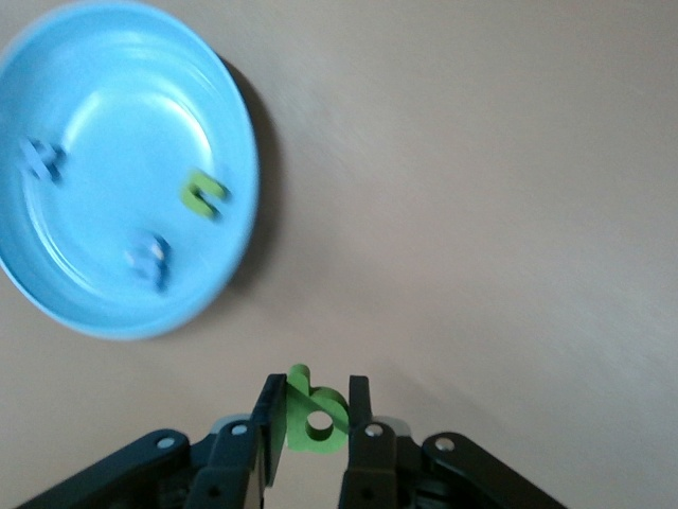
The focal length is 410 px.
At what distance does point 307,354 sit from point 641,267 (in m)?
0.191

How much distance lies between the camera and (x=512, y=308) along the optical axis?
228 mm

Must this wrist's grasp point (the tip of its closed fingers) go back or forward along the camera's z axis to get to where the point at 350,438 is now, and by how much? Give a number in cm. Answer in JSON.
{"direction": "back", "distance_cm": 4.4}

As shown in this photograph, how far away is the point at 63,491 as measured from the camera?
0.091 meters

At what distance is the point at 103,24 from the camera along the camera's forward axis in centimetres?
24.6

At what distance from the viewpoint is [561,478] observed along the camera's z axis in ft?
0.755

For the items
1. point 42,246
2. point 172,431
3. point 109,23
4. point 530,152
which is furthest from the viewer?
point 42,246

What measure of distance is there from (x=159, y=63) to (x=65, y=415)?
255mm

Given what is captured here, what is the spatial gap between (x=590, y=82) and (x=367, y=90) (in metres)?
0.117

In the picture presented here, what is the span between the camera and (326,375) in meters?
0.253

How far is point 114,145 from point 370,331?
20.3 centimetres

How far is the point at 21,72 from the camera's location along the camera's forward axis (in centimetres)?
25.9

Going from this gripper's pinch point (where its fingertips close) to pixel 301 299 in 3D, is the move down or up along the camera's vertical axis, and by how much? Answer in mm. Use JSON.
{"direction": "up", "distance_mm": 37}

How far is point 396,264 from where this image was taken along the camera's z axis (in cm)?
23.8

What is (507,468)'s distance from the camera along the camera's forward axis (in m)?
0.100

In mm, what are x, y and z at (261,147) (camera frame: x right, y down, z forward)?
(-49, -67, 248)

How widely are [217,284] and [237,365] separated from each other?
0.201ft

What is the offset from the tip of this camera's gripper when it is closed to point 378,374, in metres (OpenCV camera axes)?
(0.032, 0.007, 0.082)

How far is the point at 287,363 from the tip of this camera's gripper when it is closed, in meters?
0.096

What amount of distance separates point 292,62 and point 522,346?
8.26 inches

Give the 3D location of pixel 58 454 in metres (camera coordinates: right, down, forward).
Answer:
(-0.210, 0.145, 0.302)

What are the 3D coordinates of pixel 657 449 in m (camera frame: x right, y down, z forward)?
(0.169, 0.102, 0.219)

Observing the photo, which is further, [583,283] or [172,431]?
[583,283]

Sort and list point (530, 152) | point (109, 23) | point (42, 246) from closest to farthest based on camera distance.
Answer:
point (530, 152) < point (109, 23) < point (42, 246)

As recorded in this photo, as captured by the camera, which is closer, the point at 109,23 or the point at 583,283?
the point at 583,283

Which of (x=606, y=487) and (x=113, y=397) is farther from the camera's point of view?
(x=113, y=397)

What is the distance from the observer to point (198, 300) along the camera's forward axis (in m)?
0.240
